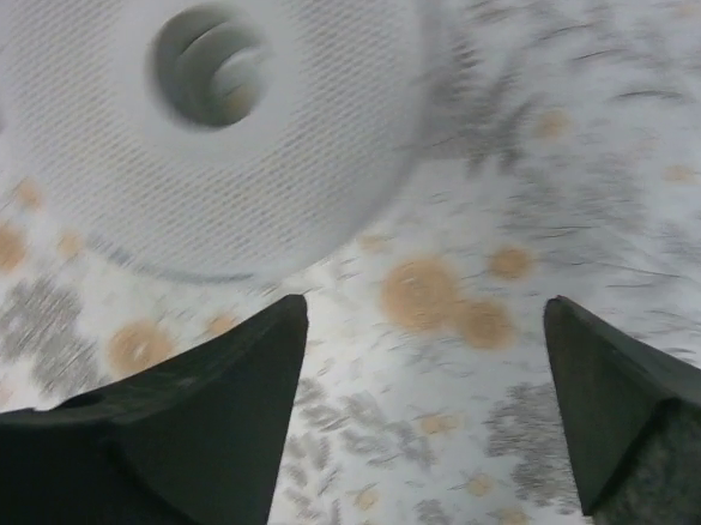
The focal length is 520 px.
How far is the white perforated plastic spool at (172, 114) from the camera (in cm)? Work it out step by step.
Physical span: about 19.1 cm
Edge pixels: (7, 114), (424, 114)
Apparent span = 424 - 7 = 417 px
Depth = focal length * physical span / apparent span = 520 * 19.1 / 417 = 23.8 cm
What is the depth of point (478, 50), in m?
0.290
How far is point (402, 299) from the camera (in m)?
0.303
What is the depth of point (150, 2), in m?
0.229
